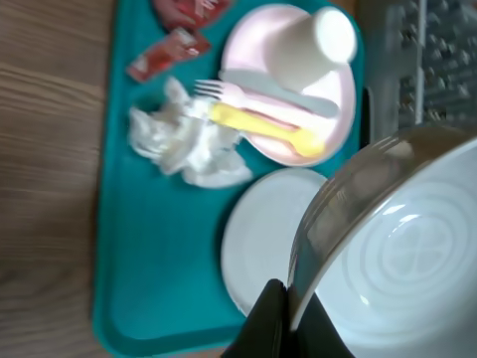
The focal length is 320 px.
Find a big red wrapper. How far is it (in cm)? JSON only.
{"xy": [182, 46], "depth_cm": 30.4}
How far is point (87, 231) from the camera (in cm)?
28.3
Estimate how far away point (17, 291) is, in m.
0.257
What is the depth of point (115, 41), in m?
0.283
